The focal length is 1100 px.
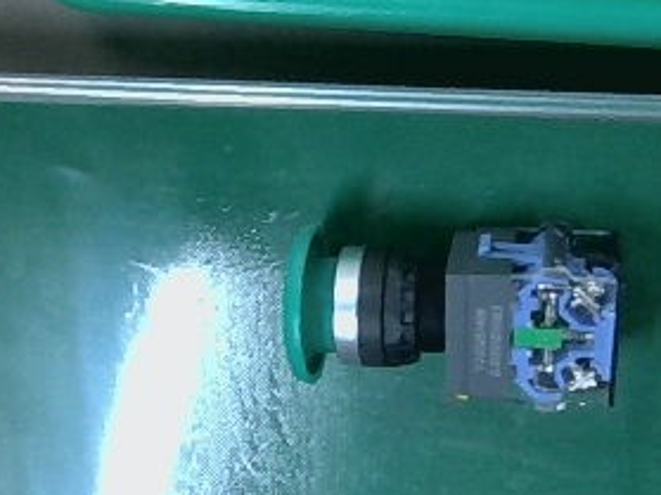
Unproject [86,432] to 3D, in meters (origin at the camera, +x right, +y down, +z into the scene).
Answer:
(-0.069, 0.052, 0.314)

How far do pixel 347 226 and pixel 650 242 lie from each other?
0.240ft

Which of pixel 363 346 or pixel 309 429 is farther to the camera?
pixel 309 429

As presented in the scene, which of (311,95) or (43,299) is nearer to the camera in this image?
(311,95)

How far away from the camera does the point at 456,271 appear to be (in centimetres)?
24.9

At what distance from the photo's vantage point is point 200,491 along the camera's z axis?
30.9cm

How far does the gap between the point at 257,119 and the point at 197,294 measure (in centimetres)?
5.1

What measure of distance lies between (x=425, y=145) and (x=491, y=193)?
0.019m

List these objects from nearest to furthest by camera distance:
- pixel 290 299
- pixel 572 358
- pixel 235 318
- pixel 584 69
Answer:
1. pixel 572 358
2. pixel 290 299
3. pixel 235 318
4. pixel 584 69

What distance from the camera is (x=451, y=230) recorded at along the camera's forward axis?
10.50 inches

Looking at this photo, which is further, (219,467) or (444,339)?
(219,467)

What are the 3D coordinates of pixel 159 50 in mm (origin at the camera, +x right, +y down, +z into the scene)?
(-52, -60, 344)

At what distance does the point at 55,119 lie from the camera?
0.286 metres

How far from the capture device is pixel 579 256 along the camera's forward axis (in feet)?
0.819

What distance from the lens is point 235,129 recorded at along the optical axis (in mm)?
273

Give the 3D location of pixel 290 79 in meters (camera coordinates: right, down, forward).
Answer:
(-0.012, -0.051, 0.336)

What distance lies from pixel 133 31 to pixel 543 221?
0.151 m

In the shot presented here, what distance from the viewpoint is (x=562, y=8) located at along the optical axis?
287 mm

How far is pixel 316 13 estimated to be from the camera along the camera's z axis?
0.301 metres

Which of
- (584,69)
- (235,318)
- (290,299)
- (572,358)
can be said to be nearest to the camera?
(572,358)

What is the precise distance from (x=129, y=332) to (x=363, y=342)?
0.242 ft

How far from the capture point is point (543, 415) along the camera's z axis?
0.906ft

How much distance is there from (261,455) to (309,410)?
0.067 ft
